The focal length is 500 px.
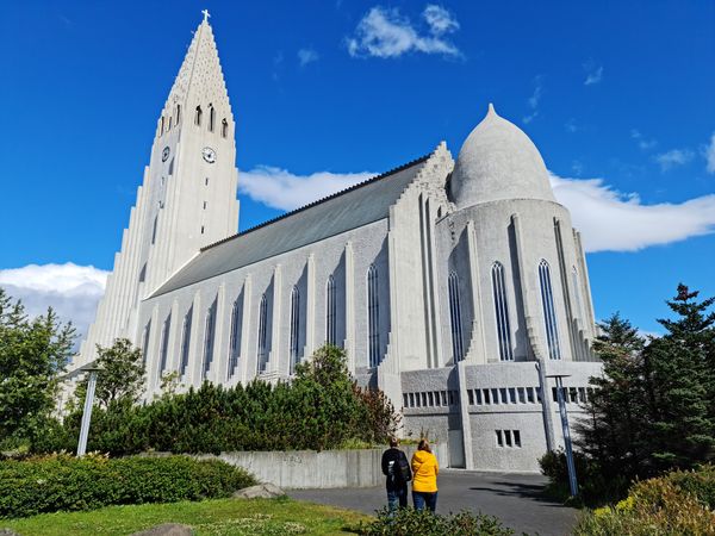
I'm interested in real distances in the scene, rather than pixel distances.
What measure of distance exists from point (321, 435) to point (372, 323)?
15.6 m

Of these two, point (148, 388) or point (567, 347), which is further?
point (148, 388)

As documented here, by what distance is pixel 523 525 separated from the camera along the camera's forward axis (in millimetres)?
11141

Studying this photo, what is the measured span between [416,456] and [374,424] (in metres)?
13.7

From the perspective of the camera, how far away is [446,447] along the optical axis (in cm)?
2883

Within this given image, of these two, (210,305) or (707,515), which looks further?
(210,305)

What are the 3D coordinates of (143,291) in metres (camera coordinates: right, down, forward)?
(-24.93, 2.71, 58.38)

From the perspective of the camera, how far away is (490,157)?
38250 mm

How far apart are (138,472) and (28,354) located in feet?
22.7

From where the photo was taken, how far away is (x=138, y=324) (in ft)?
190

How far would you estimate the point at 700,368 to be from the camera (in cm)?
1416

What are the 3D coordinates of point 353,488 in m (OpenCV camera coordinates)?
(-0.15, 7.95, 18.02)

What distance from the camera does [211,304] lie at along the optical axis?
49.8 meters

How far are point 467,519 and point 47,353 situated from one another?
15977 mm

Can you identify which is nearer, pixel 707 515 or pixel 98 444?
pixel 707 515

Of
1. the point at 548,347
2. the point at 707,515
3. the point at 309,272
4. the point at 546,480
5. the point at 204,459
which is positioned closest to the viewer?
the point at 707,515

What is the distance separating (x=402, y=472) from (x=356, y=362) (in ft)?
78.1

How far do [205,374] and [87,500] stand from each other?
35.8 meters

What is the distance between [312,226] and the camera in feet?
148

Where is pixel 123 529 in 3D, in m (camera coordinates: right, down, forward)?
(-4.71, 5.26, 10.07)

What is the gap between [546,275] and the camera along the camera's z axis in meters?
33.6

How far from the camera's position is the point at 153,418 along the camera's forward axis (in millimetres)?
20062

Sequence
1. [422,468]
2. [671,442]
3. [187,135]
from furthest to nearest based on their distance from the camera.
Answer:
1. [187,135]
2. [671,442]
3. [422,468]
